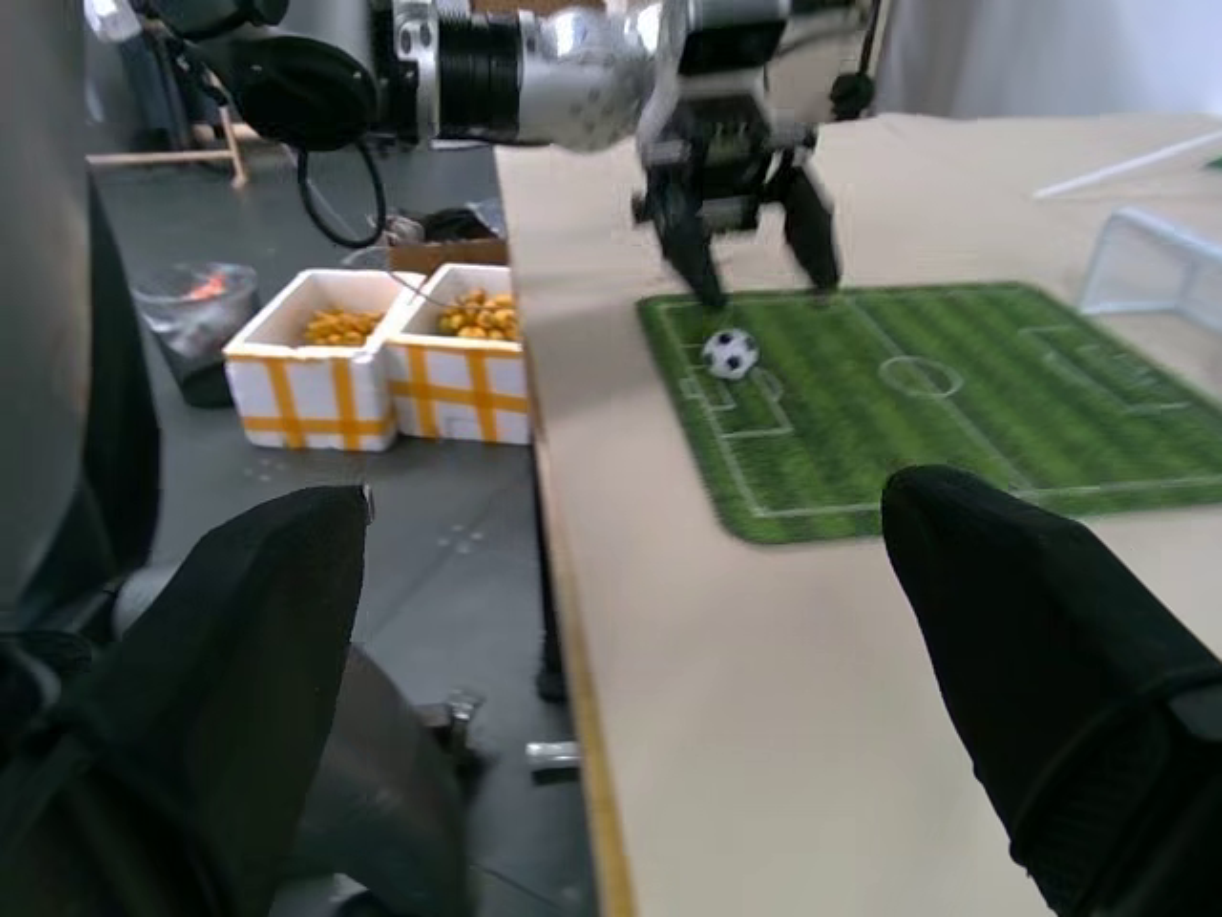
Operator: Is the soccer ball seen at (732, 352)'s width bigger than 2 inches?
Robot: No.
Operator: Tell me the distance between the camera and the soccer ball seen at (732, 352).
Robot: 12.7 inches.
